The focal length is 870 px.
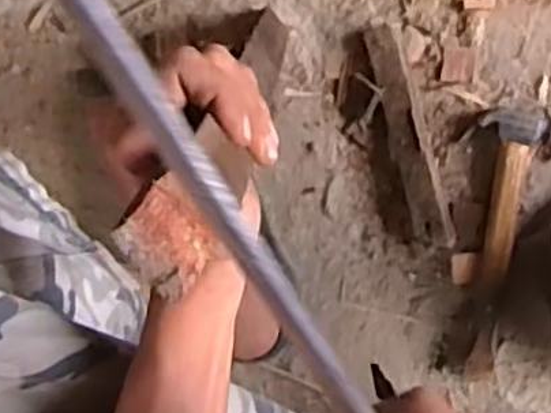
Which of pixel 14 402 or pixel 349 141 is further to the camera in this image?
pixel 349 141

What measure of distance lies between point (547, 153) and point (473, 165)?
6.6cm

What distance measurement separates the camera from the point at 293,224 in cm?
80.1

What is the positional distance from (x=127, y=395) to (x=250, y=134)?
131mm

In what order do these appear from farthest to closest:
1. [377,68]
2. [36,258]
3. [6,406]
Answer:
[377,68], [36,258], [6,406]

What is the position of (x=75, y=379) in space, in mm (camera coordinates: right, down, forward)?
(-94, 82, 427)

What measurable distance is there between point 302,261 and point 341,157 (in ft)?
0.34

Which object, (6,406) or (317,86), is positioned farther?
(317,86)

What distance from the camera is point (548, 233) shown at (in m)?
0.77

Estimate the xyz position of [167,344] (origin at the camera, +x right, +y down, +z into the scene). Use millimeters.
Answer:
(-48, 61, 397)

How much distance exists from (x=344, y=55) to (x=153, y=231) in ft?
1.76

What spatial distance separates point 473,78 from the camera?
2.516ft

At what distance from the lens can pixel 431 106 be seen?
2.540 ft

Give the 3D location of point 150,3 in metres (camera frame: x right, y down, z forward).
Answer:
(-0.111, -0.183, 0.787)

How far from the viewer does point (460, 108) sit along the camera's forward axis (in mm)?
771

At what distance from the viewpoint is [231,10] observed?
78.9cm

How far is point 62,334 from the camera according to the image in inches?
16.73

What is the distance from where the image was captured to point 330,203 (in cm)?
79.6

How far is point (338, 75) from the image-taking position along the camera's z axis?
2.579ft

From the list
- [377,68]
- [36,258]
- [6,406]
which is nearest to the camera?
[6,406]

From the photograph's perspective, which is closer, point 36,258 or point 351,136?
point 36,258

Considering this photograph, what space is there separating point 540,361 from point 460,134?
8.83 inches

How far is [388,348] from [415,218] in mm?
128
